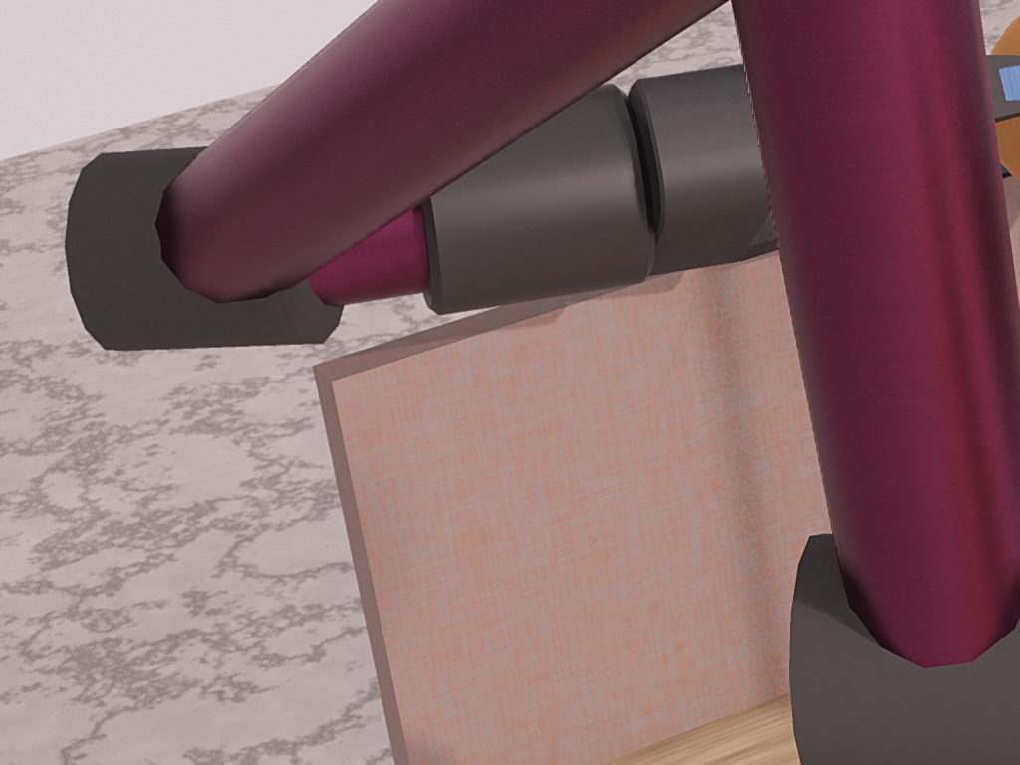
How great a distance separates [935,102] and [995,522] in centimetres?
11.4

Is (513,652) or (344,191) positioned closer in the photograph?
(344,191)

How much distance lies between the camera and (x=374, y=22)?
0.699 metres

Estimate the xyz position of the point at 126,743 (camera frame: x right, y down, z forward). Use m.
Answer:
(-0.410, 0.385, 2.819)

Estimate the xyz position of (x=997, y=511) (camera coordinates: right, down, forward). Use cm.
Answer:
(11.4, 3.0, 62.0)

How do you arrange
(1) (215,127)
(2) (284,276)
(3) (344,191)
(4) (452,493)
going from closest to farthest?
(3) (344,191) → (2) (284,276) → (4) (452,493) → (1) (215,127)

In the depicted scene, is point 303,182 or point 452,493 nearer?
point 303,182

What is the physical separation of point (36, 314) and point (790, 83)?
3666 millimetres

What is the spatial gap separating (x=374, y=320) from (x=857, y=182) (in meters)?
3.314

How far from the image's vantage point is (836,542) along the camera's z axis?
64.6 centimetres

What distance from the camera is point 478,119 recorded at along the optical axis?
677 mm

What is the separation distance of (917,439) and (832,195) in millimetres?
67

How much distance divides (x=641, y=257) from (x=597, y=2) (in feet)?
0.946

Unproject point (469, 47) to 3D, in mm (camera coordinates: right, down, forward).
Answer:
(-10, -83, 651)

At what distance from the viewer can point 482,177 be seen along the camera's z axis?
34.22 inches

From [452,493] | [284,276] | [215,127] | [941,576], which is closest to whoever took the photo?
[941,576]

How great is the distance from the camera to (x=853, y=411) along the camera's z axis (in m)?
0.607

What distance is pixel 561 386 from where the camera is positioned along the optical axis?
0.973m

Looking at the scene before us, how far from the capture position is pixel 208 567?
318.8 cm

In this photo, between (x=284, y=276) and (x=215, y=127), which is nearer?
(x=284, y=276)

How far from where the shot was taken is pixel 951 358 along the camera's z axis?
0.594 meters

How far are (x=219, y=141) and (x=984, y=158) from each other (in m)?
0.311

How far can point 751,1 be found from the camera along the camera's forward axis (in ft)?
1.827
